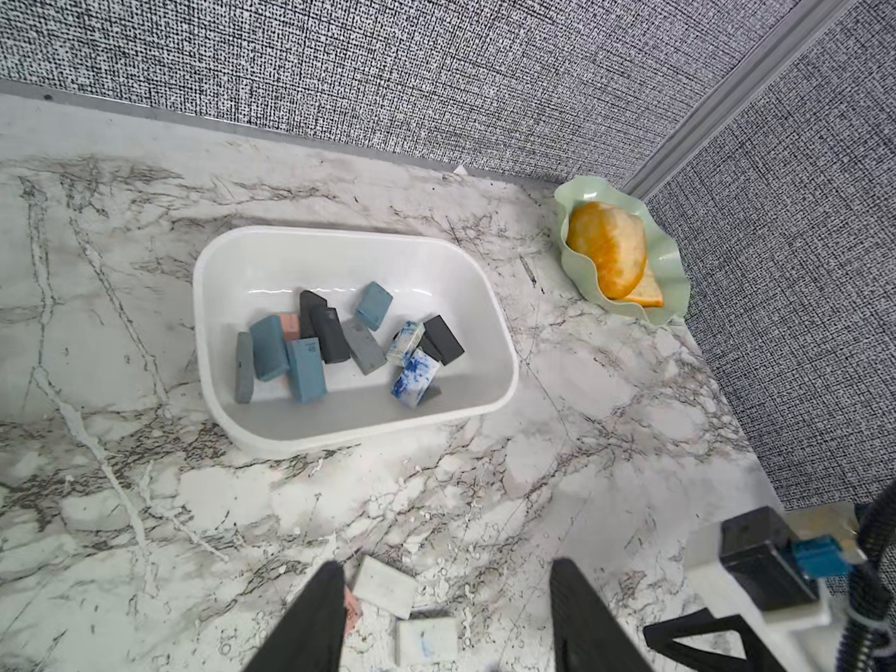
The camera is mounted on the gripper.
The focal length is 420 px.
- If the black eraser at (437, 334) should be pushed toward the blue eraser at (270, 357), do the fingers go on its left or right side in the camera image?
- Right
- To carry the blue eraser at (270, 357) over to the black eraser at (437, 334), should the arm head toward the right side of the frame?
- Yes
